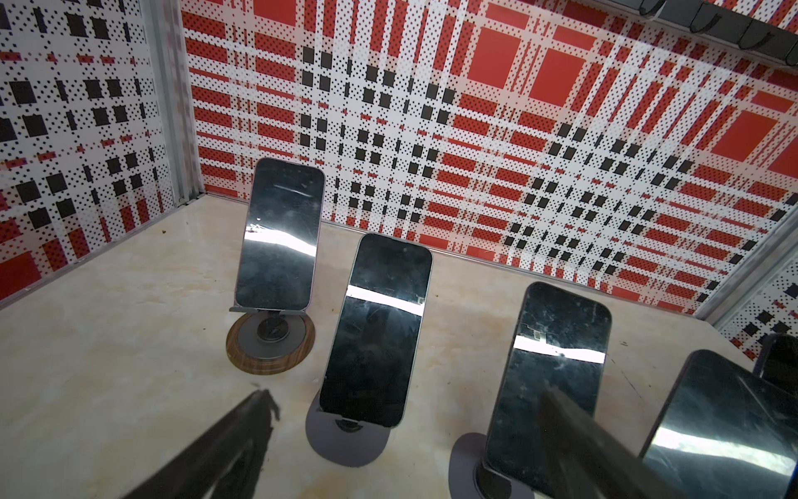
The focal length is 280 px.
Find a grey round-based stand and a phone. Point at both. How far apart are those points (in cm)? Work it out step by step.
Grey round-based stand: pixel (347, 442), depth: about 26.1 cm
Phone: pixel (372, 356), depth: about 23.5 cm
Offset in the image plane: about 8.9 cm
Depth offset = 26.1 - 23.5 = 2.6 cm
Straight-line distance = sqrt(offset in the image plane^2 + depth offset^2) = sqrt(8.9^2 + 2.6^2) = 9.3 cm
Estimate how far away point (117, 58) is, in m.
0.41
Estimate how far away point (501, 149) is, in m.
0.55
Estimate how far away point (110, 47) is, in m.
0.40
